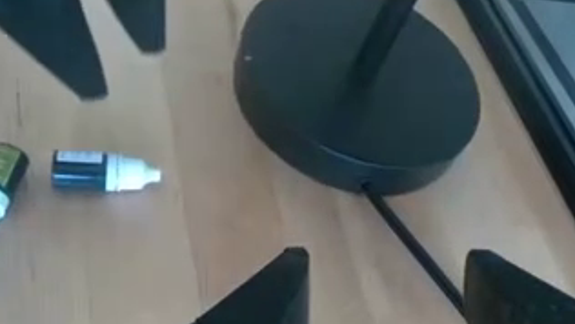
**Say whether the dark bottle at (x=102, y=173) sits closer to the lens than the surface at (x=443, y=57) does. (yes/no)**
Yes.

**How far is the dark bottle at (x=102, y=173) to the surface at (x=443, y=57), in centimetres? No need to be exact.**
22 cm.

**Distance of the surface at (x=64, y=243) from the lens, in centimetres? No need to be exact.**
27 cm.

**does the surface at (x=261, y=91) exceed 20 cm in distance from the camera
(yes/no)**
Yes.

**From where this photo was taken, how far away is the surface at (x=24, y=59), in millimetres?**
324 mm.

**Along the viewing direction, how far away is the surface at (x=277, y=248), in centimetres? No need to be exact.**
30 cm.

